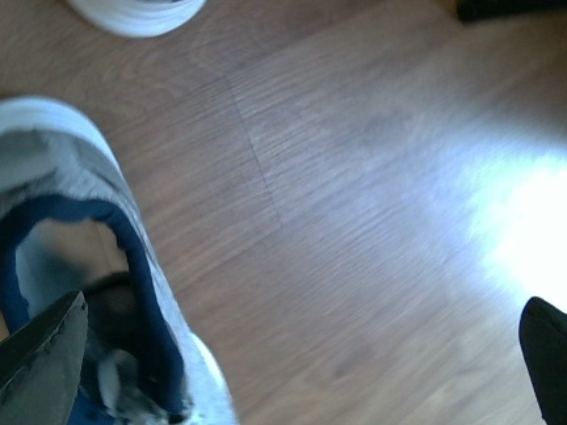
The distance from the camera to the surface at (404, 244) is 436mm.
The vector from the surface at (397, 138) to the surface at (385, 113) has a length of 23mm.
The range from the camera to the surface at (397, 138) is 413mm.
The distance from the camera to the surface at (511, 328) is 533mm.
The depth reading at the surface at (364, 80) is 386mm.
